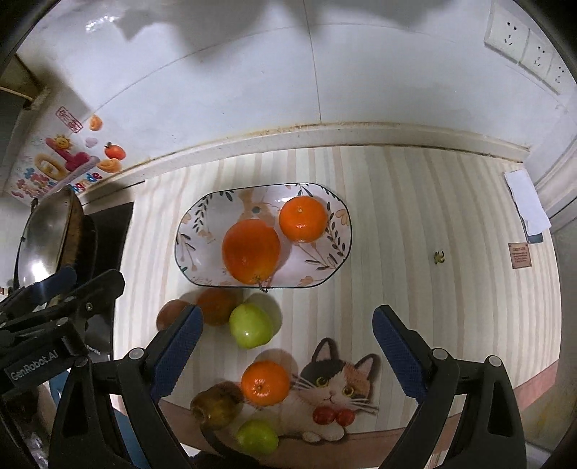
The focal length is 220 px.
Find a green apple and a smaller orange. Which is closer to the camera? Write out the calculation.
Green apple: at (251, 325), depth ≈ 25.6 cm
Smaller orange: at (303, 218), depth ≈ 28.3 cm
Comparison: 25.6 < 28.3
Answer: green apple
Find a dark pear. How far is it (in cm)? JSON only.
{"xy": [216, 405], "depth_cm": 23.0}
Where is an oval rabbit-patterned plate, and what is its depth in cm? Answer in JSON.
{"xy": [202, 231], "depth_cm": 36.1}
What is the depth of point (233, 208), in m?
0.360
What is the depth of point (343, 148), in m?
0.375
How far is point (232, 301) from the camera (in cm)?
29.1
